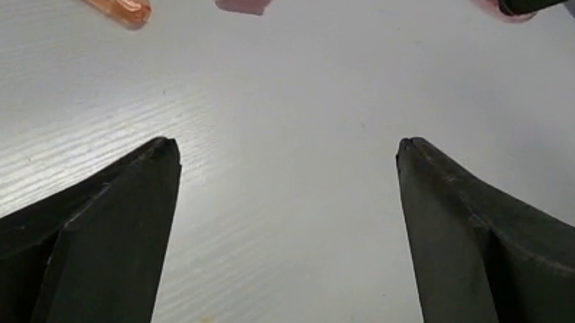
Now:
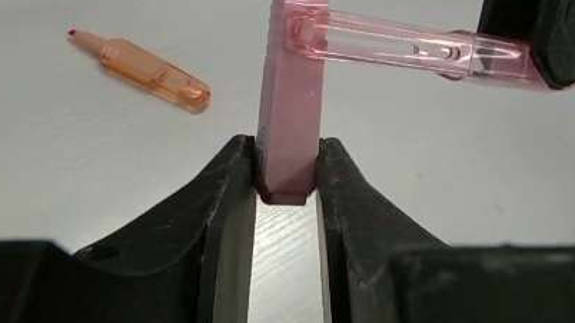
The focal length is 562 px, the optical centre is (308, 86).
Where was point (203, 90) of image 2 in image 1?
[143, 4]
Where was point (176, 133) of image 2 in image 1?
[108, 48]
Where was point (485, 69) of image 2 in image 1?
moved
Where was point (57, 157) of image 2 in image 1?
out of view
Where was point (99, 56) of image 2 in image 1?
out of view
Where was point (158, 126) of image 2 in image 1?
[87, 38]
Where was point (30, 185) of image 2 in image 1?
out of view
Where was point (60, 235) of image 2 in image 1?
out of view
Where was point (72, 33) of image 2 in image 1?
out of view
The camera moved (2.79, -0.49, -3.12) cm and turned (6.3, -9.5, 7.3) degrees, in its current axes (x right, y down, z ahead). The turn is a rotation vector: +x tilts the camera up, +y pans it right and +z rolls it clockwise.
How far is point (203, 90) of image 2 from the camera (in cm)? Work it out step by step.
In image 1: (143, 4)
Lens distortion: small
Corrected for the turn = (143, 4) rotated by (-6.3, 9.5, -7.3) degrees = (236, 83)
Disparity in x = 236 − 203 = 33 px
Pixels from centre = 236 − 308 = -72 px
Depth = (focal length × move right − pixels from centre × move ahead) ÷ disparity = (562 × 2.79 − (-72) × (-3.12)) ÷ 33 = (1567.98 − 224.64) ÷ 33 = 1343.34 ÷ 33 = 40.7 cm
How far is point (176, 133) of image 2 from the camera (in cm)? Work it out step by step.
In image 1: (108, 48)
Lens distortion: small
Corrected for the turn = (108, 48) rotated by (-6.3, 9.5, -7.3) degrees = (209, 129)
Disparity in x = 209 − 176 = 33 px
Pixels from centre = 209 − 308 = -99 px
Depth = (focal length × move right − pixels from centre × move ahead) ÷ disparity = (562 × 2.79 − (-99) × (-3.12)) ÷ 33 = (1567.98 − 308.88) ÷ 33 = 1259.1 ÷ 33 = 38.2 cm
